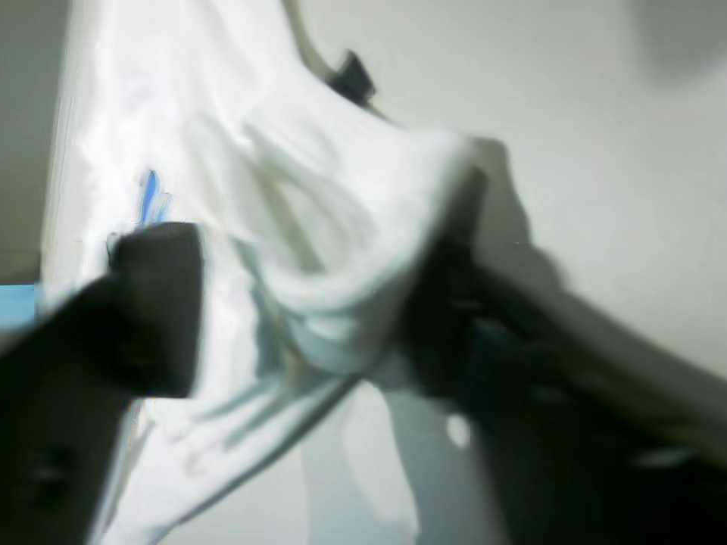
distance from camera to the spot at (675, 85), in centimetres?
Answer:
7.1 cm
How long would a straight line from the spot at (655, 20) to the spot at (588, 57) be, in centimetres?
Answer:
1.0 cm
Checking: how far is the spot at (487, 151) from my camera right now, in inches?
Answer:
3.7 in
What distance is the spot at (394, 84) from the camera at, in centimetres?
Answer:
10.9 cm
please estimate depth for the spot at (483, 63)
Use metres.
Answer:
0.093 m
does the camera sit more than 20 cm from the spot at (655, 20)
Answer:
no
